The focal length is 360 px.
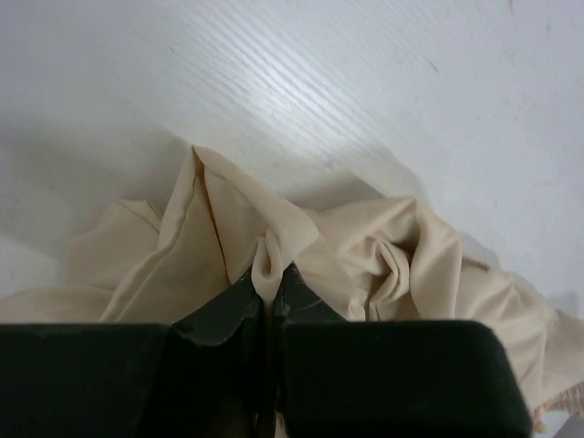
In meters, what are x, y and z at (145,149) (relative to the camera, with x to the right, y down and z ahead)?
(-0.070, -0.035, 0.167)

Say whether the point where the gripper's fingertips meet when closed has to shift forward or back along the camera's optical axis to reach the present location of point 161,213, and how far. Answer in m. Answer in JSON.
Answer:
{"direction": "forward", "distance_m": 0.031}

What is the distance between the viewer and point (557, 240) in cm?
35.3

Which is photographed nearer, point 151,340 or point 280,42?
point 151,340

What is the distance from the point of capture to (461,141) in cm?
24.5

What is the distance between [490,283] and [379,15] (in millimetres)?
231

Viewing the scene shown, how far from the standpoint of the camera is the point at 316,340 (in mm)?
33

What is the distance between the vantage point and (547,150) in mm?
288

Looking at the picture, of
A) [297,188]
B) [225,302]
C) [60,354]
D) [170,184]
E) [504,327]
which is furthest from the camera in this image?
[504,327]

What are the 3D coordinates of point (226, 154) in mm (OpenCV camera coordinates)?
(-35, -36, 183)

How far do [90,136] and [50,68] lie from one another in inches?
1.13

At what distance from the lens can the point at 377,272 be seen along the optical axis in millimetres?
228

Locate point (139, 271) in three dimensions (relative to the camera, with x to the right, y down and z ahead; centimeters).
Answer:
(-6.8, 2.1, 15.6)

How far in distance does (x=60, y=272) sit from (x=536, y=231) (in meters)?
0.37

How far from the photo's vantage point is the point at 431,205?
258mm

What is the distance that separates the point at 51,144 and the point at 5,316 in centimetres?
8.0

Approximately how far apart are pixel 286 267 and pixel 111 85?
0.359 feet

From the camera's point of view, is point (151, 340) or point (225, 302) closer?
point (151, 340)

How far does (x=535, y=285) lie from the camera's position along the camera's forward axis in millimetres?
371

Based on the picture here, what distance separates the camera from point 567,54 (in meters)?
0.25

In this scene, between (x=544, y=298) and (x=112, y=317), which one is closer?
(x=112, y=317)

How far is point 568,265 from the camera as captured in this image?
0.39m

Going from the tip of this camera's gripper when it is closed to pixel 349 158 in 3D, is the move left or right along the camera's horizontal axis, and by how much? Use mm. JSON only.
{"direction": "right", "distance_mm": 39}

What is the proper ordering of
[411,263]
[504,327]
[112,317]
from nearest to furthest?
[112,317], [411,263], [504,327]

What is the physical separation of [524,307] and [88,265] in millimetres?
366

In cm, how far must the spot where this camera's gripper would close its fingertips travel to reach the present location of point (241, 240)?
2.2

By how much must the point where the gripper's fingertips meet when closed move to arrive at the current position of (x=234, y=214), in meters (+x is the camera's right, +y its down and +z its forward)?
(-0.020, -0.020, 0.008)
